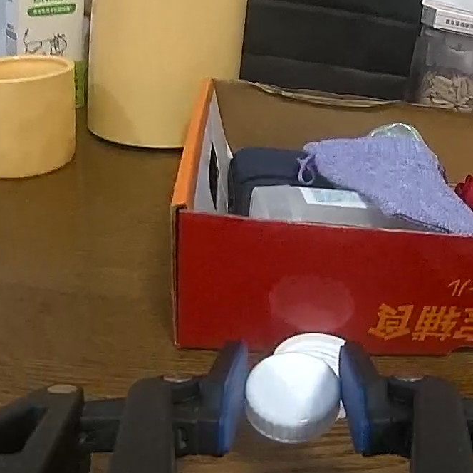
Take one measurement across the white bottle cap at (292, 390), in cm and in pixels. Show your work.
Physical span ~ 2.4 cm
Edges: (292, 353), (292, 444)
Span in pixels = 444 - 353 = 91 px
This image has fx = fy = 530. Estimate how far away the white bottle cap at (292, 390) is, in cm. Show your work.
Distance = focal length * physical span / span in pixels = 530 * 2.4 / 91 = 14.0 cm
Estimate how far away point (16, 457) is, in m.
0.065
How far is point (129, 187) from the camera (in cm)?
37.3
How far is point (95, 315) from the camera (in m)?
0.245
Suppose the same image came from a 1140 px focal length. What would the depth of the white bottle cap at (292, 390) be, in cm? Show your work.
Distance = focal length * physical span / span in pixels = 1140 * 2.4 / 91 = 30.1 cm
